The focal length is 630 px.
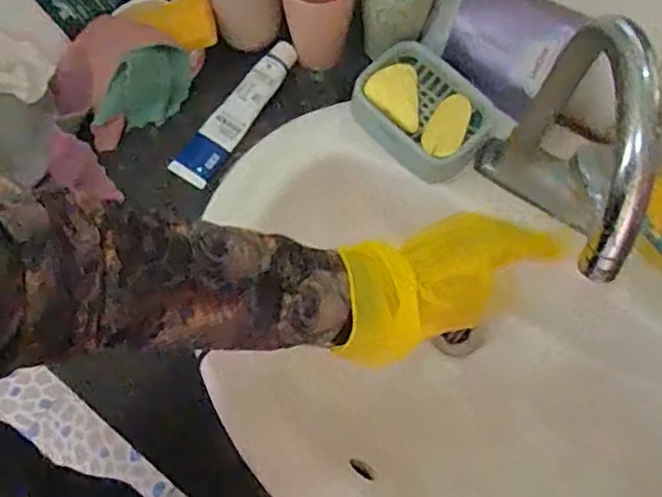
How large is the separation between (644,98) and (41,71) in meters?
0.51

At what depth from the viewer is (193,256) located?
0.35 m

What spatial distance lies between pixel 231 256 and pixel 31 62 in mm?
356

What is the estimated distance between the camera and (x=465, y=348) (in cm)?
68.0

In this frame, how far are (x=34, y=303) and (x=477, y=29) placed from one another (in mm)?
483

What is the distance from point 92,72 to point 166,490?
32.49 inches

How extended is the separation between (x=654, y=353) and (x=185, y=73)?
0.51 meters

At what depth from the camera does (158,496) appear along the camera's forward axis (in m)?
1.14

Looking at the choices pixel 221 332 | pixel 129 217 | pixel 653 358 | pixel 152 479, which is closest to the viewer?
pixel 129 217

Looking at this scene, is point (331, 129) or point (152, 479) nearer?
point (331, 129)

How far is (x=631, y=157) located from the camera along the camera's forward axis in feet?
1.16

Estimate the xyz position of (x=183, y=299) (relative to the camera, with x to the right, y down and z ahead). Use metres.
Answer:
(-0.084, 0.029, 0.359)

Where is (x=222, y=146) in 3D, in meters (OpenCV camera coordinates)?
(-0.107, -0.100, 0.618)

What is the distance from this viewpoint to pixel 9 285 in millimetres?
269

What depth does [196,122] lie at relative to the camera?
63.0cm

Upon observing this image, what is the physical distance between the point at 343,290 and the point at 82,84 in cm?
35.5

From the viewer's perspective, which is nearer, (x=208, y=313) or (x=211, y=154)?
(x=208, y=313)

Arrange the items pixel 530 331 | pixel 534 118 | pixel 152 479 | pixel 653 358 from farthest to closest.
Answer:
pixel 152 479 → pixel 530 331 → pixel 653 358 → pixel 534 118

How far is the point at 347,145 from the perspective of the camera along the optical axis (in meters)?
0.60

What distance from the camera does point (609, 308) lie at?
0.61 m

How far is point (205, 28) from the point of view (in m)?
0.62

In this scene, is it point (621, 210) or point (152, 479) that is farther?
point (152, 479)

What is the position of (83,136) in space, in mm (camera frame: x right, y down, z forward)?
(-241, -109, 606)
